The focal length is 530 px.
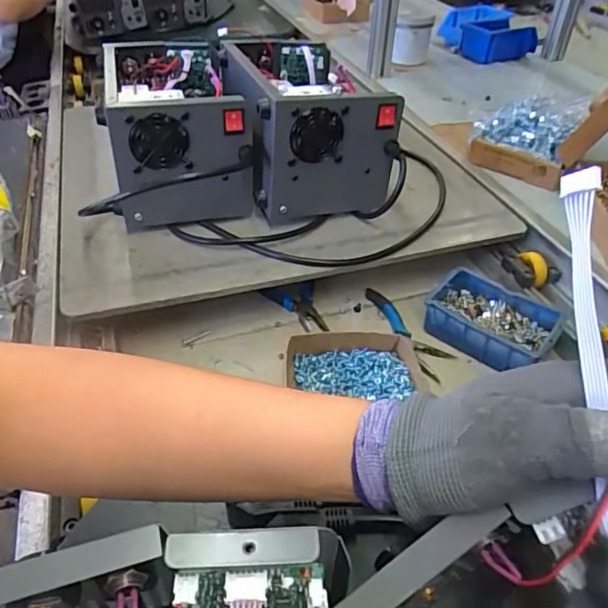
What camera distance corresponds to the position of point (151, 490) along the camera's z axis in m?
0.278

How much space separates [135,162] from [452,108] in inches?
27.63

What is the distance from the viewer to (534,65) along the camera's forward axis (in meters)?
1.270

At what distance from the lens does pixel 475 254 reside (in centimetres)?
74.7

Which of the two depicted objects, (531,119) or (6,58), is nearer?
(531,119)

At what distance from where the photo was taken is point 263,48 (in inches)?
30.71

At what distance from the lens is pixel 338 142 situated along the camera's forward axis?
629 mm

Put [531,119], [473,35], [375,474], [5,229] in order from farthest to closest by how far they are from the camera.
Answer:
[473,35] > [531,119] > [5,229] > [375,474]

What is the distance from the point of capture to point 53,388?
0.912 feet

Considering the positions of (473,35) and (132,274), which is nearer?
(132,274)

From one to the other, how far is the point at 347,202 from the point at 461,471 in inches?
20.66

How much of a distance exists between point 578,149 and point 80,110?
841 mm

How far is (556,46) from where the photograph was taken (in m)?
1.254

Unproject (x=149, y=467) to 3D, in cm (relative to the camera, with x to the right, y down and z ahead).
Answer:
(-7.7, 8.1, 26.4)

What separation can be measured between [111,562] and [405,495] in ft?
0.418

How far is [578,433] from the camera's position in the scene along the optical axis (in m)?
0.200

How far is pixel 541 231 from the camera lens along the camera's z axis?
72.0 cm

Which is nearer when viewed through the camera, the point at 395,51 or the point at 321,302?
the point at 321,302

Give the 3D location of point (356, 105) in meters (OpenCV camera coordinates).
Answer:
(0.063, -0.235, 0.621)

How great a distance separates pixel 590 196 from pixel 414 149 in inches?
27.02

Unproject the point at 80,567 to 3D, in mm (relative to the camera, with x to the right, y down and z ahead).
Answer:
(-91, 107, 219)

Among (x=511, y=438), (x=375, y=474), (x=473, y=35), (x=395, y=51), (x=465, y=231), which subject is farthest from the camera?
(x=473, y=35)

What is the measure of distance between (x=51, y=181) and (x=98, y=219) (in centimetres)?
14.0
